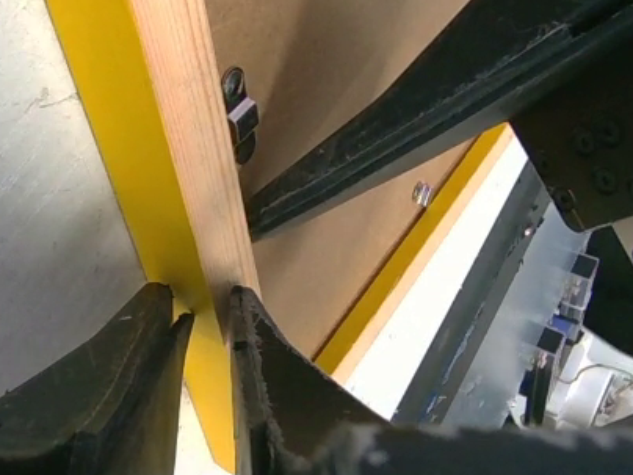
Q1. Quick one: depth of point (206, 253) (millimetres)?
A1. 133mm

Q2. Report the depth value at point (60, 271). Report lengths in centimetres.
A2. 12.6cm

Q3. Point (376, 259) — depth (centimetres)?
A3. 25.5cm

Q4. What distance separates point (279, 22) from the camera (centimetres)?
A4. 15.6cm

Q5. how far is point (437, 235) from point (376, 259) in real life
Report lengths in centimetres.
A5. 4.4cm

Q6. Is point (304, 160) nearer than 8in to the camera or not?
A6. yep

